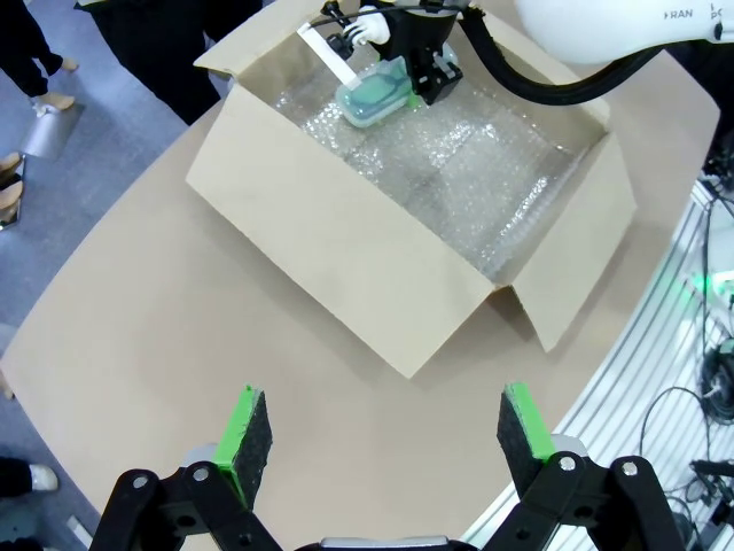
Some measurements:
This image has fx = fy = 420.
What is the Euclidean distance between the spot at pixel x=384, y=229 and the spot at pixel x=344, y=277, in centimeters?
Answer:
About 6.4 cm
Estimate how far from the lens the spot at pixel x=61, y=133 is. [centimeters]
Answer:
About 144.5 cm
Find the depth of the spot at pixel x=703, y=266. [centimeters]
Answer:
About 63.9 cm
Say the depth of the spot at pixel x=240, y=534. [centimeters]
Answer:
About 7.5 cm
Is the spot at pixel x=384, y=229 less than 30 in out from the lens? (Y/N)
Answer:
Y
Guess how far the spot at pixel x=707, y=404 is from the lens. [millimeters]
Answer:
About 590 mm
